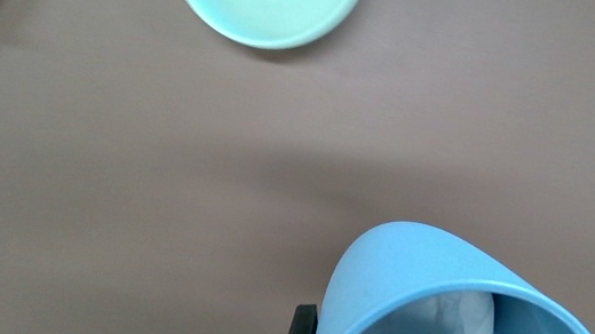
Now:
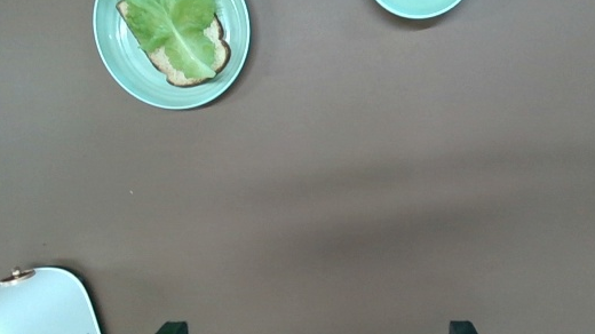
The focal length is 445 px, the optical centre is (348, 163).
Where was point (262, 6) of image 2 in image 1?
out of view
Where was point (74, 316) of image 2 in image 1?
out of view
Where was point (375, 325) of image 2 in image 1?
out of view
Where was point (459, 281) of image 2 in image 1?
out of view
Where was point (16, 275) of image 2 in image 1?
out of view
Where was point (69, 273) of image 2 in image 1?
out of view
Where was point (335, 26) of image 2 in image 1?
[138, 12]
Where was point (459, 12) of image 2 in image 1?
[327, 54]
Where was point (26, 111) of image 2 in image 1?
out of view
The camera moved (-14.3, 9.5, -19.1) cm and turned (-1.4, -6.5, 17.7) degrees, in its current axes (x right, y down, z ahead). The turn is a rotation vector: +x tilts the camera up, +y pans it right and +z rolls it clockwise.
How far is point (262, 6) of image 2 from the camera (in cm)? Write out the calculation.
In image 1: out of view, so can't triangulate
Estimated depth ≈ 56.2 cm
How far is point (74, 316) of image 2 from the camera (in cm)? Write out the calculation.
In image 1: out of view, so can't triangulate
Estimated depth ≈ 61.8 cm
